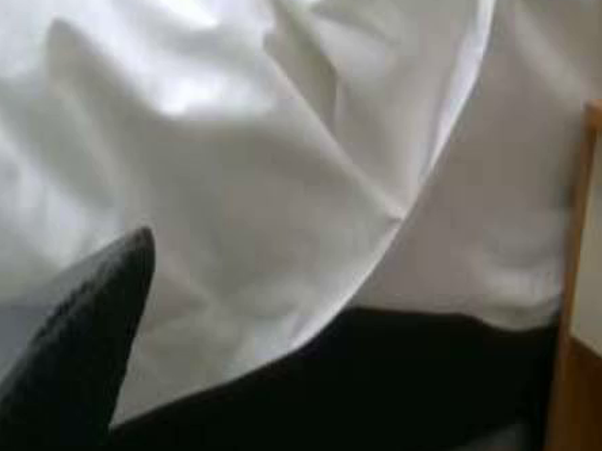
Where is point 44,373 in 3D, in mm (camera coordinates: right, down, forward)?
(-33, 15, 90)

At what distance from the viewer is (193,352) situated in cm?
35.3

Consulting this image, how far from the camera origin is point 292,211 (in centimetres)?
34.3

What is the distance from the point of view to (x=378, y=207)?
14.23 inches

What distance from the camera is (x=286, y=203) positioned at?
340 mm

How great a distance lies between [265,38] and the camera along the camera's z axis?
0.317 meters

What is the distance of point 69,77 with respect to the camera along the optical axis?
29.7cm

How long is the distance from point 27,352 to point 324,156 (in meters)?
0.257

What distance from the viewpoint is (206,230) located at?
0.332 m

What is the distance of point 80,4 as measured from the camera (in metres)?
0.299

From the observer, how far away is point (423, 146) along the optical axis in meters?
0.367

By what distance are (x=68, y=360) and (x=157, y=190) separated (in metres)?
0.224

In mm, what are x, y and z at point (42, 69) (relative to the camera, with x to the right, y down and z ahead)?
(-108, -50, 295)

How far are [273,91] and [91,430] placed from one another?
227 millimetres

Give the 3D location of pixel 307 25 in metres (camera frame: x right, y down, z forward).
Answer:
(0.004, -0.073, 0.324)
